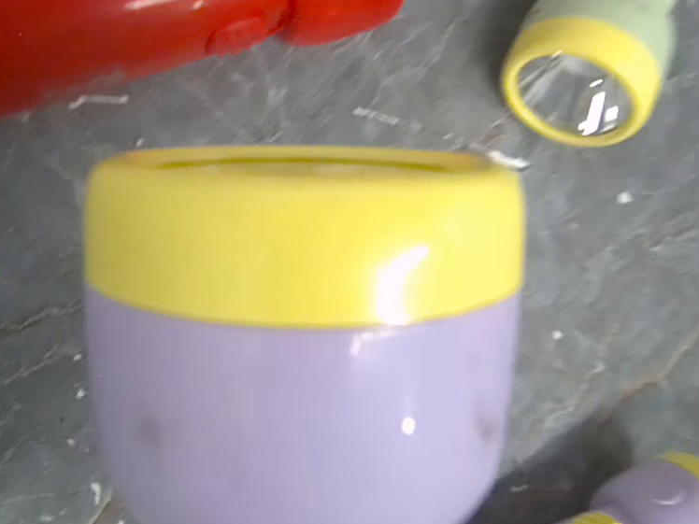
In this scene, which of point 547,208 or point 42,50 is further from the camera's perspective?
point 547,208

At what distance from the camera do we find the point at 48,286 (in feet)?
0.512

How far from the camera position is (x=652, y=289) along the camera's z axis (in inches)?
9.81

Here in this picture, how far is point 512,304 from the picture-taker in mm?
63

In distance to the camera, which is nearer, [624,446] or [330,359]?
[330,359]

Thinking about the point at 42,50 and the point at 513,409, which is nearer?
the point at 42,50

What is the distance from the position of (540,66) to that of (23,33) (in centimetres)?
15.1

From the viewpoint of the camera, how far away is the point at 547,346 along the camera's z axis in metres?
0.226

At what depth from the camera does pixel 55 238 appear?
0.514ft

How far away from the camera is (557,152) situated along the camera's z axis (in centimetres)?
23.0

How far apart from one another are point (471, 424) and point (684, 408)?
0.229 metres

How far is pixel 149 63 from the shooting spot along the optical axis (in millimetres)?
142

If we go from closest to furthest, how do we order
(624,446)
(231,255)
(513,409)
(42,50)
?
(231,255)
(42,50)
(513,409)
(624,446)

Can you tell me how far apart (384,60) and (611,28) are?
66 mm

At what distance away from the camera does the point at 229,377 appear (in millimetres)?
51

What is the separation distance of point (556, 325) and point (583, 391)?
25 millimetres

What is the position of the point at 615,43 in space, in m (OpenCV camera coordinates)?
(0.076, -0.059, 0.183)

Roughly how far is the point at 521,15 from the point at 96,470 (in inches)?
7.67

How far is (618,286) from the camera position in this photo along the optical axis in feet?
0.792

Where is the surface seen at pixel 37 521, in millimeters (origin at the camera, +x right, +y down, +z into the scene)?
(-78, 60, 156)

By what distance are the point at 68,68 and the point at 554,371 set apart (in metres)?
0.180

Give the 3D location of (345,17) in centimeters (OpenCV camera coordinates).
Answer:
(-0.2, -5.9, 15.7)

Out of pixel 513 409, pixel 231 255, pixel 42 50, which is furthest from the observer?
pixel 513 409
